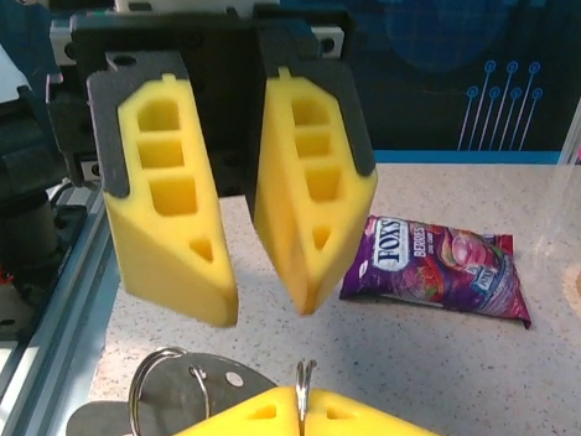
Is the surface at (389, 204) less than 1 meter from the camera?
Yes.
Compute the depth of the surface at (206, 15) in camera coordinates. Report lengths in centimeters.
15.0 centimeters.
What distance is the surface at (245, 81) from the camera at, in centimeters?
15.7 centimeters.
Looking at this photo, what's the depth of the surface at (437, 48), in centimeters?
71.6 centimeters.
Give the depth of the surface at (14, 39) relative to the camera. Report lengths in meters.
0.628 meters.
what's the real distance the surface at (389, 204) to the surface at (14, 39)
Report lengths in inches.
20.6 inches.
